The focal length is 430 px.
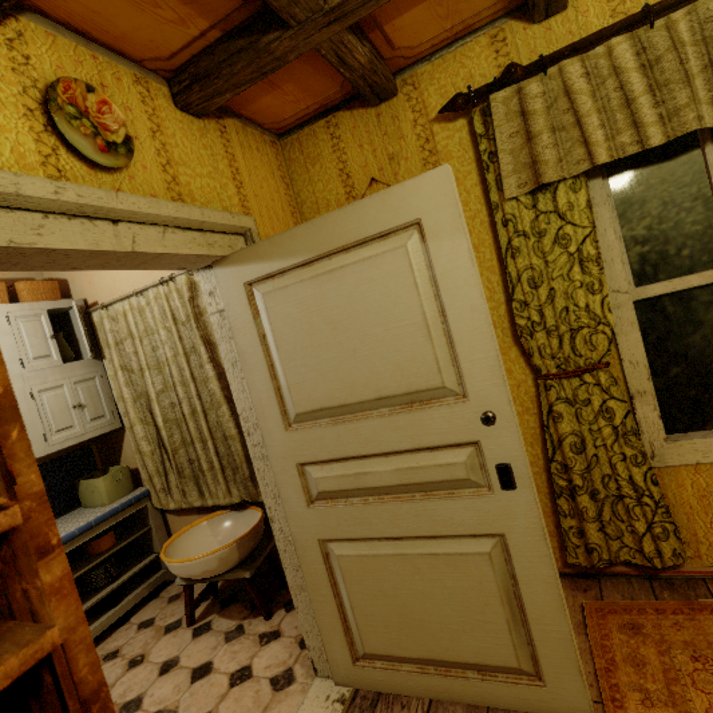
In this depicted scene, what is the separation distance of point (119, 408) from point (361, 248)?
2.80m

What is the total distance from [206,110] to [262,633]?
9.58ft

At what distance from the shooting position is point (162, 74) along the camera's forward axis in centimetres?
178

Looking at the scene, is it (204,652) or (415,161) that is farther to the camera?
(204,652)

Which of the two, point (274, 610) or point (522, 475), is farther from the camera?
point (274, 610)

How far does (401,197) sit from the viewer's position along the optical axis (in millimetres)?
1547

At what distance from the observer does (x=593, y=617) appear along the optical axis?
2111 mm

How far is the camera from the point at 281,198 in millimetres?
2499

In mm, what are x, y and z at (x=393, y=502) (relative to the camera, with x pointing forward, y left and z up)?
(1796, -154, -601)

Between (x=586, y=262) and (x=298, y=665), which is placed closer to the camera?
(x=586, y=262)

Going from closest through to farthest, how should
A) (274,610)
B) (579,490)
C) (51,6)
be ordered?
(51,6), (579,490), (274,610)

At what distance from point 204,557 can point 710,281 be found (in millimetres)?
3060

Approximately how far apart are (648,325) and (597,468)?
0.76 metres

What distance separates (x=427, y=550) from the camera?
1782mm

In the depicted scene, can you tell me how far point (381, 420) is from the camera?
5.73 feet

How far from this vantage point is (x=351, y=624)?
2.02 m

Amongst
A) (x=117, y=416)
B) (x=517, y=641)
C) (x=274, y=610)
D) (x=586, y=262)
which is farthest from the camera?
(x=117, y=416)

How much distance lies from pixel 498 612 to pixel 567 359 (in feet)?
3.90

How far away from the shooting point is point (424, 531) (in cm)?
176

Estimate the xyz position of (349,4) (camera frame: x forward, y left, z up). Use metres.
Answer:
(1.52, 0.03, 1.29)

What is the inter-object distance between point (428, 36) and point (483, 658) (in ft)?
9.17

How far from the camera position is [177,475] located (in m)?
3.27

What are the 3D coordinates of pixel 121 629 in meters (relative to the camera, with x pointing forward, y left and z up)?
(3.12, 1.70, -1.96)
